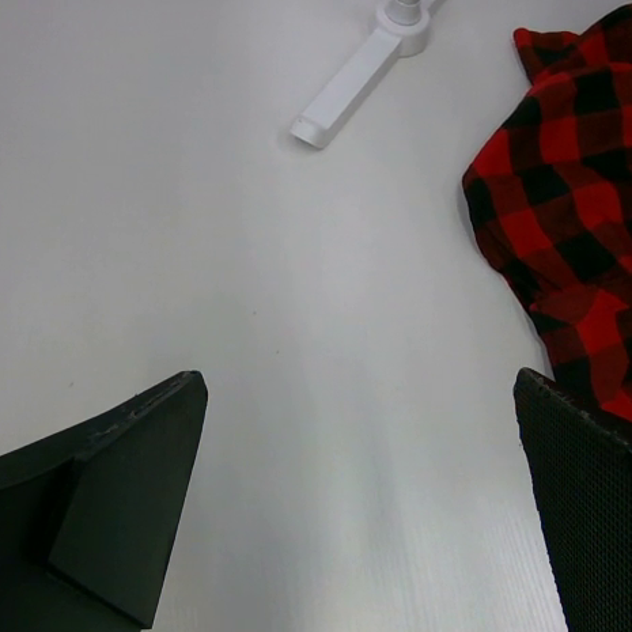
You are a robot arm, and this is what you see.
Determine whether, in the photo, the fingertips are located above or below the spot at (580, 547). above
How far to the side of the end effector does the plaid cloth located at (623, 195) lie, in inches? right: 9.7 in
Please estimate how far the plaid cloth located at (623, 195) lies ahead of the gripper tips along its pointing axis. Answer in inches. approximately 12.4 in
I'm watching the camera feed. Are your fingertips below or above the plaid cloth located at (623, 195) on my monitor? below
